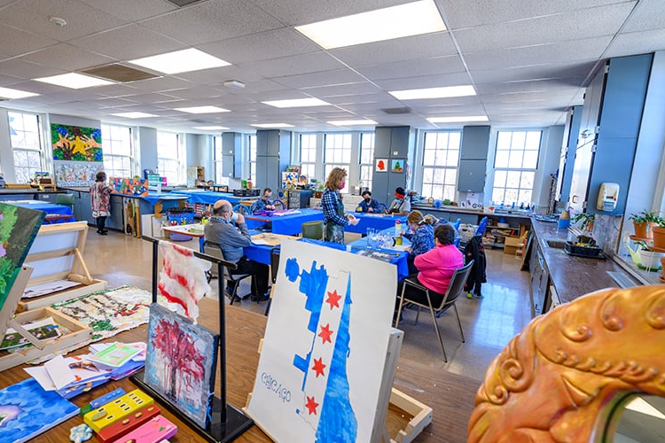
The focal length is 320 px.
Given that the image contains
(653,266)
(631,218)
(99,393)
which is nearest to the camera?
(99,393)

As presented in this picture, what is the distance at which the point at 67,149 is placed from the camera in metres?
9.19

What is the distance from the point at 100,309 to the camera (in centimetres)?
154

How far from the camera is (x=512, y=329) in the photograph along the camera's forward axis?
349cm

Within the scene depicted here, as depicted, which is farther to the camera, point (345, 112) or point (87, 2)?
point (345, 112)

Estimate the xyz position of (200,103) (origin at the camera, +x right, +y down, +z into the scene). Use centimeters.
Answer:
(-262, -235, 640)

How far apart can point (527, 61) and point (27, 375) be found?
14.6 ft

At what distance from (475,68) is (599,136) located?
143 cm

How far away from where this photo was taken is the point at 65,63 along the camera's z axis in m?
4.07

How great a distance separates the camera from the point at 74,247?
6.11 ft

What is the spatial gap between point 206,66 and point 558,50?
3822 mm

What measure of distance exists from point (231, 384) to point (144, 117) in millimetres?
9697

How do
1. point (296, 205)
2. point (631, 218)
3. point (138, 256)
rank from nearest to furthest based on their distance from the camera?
point (631, 218) < point (138, 256) < point (296, 205)

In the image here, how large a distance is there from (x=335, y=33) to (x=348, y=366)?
2.98 m

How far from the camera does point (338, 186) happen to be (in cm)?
436

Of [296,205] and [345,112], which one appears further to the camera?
[296,205]

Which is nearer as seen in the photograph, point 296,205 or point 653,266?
point 653,266

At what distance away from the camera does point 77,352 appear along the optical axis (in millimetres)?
1199

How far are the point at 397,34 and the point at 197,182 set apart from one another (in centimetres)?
1202

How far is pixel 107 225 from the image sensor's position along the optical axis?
8177mm

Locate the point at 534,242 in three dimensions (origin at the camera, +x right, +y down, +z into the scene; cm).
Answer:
(325, 34, 520)

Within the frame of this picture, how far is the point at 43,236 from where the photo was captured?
1.71m

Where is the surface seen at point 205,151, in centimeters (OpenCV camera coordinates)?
(-552, -301, 1392)
